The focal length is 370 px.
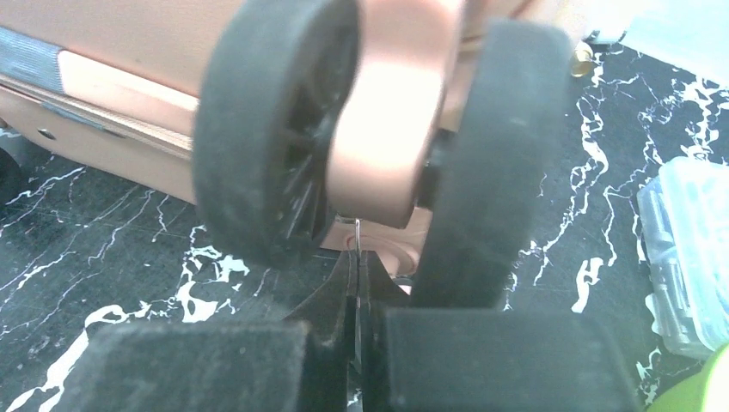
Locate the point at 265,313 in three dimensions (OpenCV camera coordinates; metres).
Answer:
(-0.062, 0.064, 0.229)

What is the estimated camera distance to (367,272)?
0.113m

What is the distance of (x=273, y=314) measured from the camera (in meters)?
0.229

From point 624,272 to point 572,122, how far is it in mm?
144

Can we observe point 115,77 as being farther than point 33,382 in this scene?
No

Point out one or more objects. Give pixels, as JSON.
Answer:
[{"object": "luggage", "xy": [111, 51]}]

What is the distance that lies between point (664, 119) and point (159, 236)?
0.443 meters

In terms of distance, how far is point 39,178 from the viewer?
0.264m

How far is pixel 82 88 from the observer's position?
0.481ft

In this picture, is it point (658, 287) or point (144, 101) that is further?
point (658, 287)

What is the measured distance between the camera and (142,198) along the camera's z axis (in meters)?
0.262

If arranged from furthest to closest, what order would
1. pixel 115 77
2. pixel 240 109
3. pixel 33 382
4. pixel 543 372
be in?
1. pixel 33 382
2. pixel 115 77
3. pixel 240 109
4. pixel 543 372

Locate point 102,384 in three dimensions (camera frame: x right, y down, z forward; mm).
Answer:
(-22, 14, 30)

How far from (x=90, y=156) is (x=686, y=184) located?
1.281 ft

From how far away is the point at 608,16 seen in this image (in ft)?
1.218

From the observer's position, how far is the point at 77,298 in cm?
22.5

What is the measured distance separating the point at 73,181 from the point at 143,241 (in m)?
0.076

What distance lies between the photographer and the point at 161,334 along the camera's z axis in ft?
0.108
